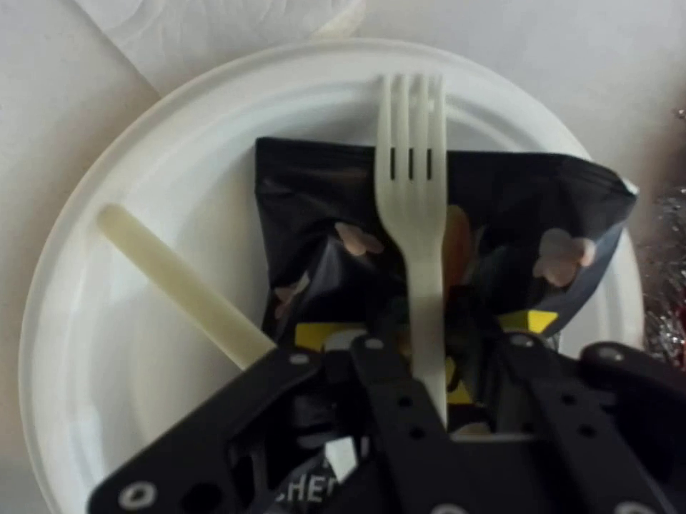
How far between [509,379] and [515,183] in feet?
0.207

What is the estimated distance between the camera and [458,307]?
6.16 inches

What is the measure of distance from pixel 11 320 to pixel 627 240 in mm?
229

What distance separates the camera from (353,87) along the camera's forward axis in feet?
0.566

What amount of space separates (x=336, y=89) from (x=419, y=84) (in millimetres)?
27

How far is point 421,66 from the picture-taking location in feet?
0.575

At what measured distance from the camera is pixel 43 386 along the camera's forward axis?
158 mm

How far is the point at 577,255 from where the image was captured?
0.477 feet

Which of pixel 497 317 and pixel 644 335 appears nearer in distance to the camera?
pixel 497 317

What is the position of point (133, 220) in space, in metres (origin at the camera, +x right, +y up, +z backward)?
(-0.063, 0.011, -0.156)

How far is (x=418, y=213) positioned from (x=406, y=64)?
53 mm

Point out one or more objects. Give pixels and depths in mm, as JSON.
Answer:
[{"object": "pale plastic fork", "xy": [411, 206], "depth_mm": 157}, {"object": "pale handle", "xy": [170, 271], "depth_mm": 147}, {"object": "white plate", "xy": [98, 343], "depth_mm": 167}, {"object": "black packet", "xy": [326, 193], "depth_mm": 159}]

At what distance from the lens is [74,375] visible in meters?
0.163

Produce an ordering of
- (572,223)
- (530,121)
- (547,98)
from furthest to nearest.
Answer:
(547,98), (530,121), (572,223)

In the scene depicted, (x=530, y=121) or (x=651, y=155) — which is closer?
(x=530, y=121)

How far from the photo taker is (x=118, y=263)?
6.50 inches

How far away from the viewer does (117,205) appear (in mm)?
158

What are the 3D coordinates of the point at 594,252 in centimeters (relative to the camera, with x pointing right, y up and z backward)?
(6.8, 0.1, -14.5)
